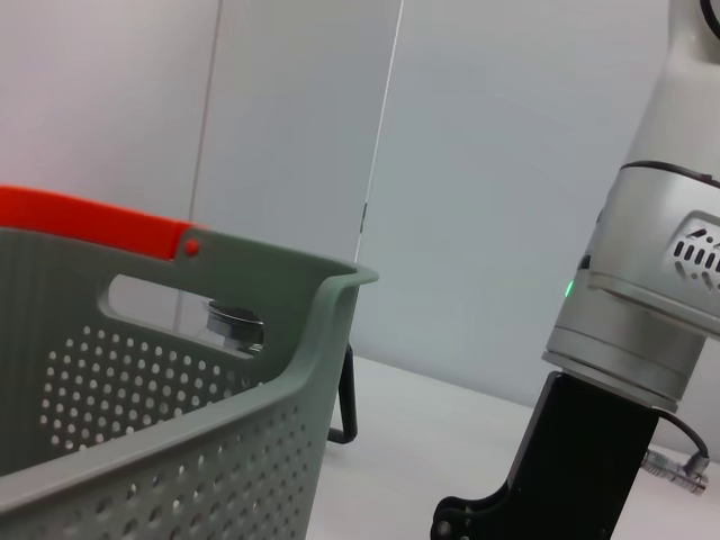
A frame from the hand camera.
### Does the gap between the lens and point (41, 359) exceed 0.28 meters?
Yes.

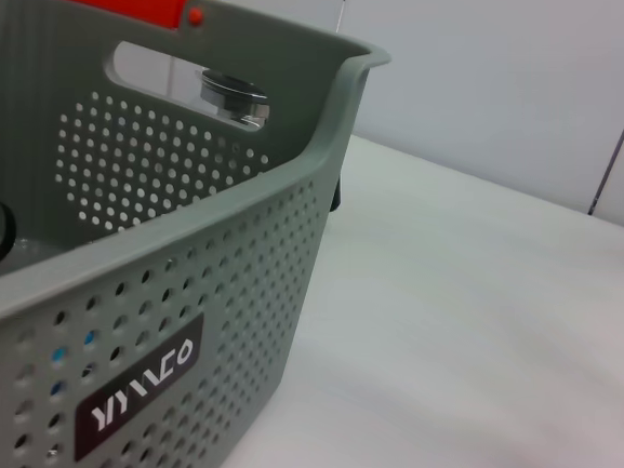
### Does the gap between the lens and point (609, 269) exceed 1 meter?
No.

